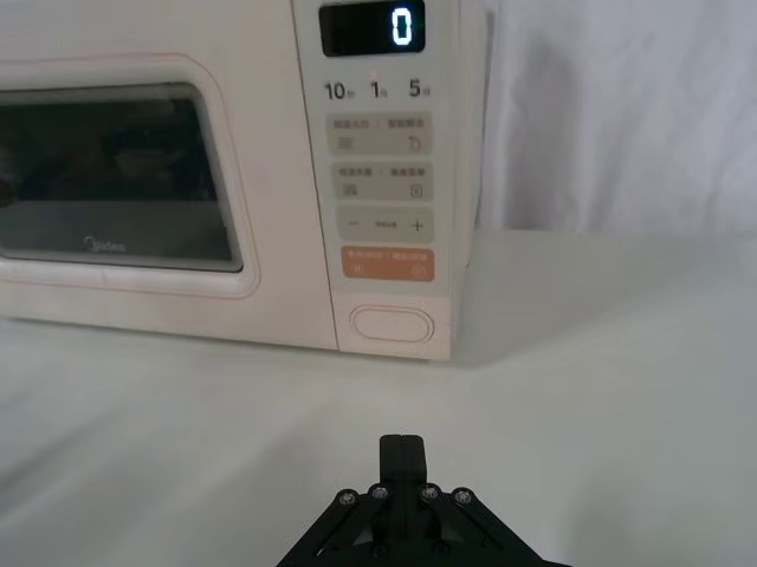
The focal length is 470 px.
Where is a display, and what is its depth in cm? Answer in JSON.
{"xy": [369, 28], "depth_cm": 22.5}
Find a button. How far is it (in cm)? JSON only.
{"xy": [408, 225], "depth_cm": 27.4}
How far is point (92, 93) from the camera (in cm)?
27.9
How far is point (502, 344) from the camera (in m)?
0.359
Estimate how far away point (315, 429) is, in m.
0.298
